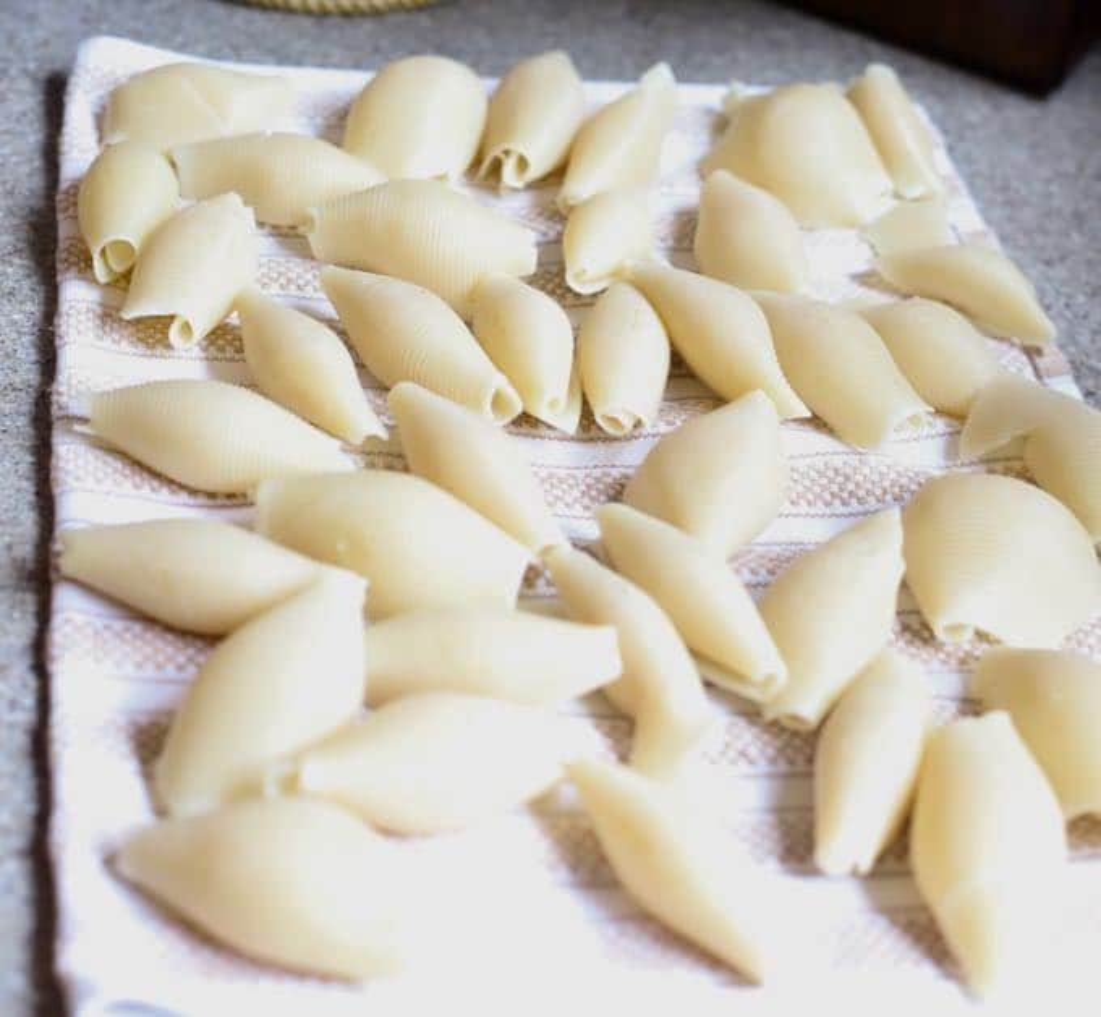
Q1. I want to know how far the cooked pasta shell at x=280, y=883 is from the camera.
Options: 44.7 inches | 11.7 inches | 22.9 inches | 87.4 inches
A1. 22.9 inches

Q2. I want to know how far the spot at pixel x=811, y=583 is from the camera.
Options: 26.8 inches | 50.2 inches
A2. 26.8 inches

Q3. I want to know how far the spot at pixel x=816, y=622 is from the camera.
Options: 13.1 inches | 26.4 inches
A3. 26.4 inches

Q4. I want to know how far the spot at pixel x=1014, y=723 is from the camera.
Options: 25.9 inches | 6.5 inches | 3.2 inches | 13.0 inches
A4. 25.9 inches

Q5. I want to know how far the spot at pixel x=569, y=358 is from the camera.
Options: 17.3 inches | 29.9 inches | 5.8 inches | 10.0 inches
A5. 29.9 inches

